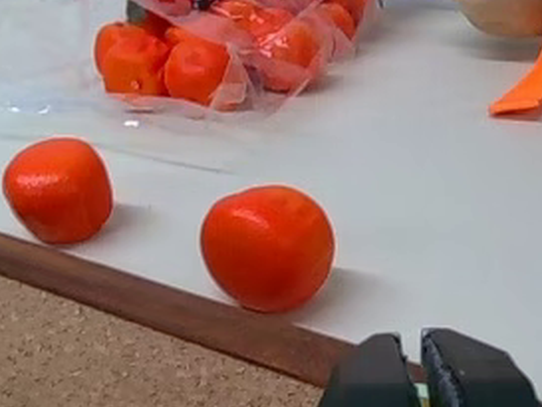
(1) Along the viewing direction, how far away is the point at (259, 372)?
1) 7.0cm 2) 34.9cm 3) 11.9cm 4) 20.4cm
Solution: 4) 20.4cm
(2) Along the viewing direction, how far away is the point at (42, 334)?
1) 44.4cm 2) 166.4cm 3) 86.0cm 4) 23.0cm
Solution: 4) 23.0cm
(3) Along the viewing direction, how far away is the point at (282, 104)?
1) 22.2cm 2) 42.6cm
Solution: 2) 42.6cm
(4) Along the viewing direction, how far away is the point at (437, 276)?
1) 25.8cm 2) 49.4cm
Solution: 1) 25.8cm
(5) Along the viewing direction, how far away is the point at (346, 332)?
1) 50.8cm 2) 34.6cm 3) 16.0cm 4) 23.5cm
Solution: 4) 23.5cm
